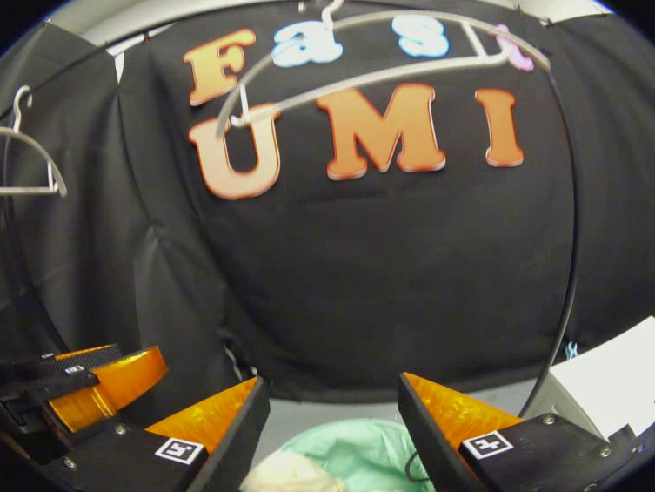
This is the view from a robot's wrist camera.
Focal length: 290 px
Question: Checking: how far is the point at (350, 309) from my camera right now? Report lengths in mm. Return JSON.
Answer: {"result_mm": 919}

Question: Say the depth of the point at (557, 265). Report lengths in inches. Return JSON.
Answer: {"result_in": 32.0}

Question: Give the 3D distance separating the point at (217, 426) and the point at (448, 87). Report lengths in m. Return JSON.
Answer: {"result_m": 0.981}

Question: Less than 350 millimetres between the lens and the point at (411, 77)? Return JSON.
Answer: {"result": false}

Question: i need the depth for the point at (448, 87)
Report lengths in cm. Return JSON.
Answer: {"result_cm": 68.1}

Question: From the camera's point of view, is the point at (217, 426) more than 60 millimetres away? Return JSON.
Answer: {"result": true}

